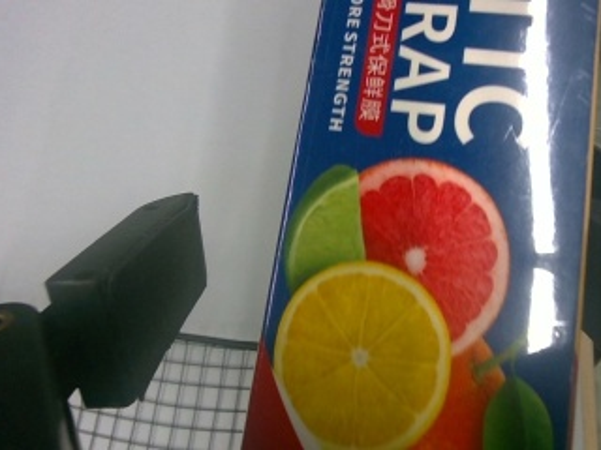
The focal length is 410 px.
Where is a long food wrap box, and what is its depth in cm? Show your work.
Position in the image: (416, 357)
Edge pixels: (286, 215), (584, 235)
Apparent size = sqrt((584 - 286)**2 + (235 - 215)**2) = 299 px
Real size ~ 5.7 cm
Distance from the camera = focal length * real size / apparent size = 410 * 5.7 / 299 = 7.8 cm
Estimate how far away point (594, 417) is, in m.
0.244
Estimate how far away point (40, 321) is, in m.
0.061
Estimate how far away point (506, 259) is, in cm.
7.4
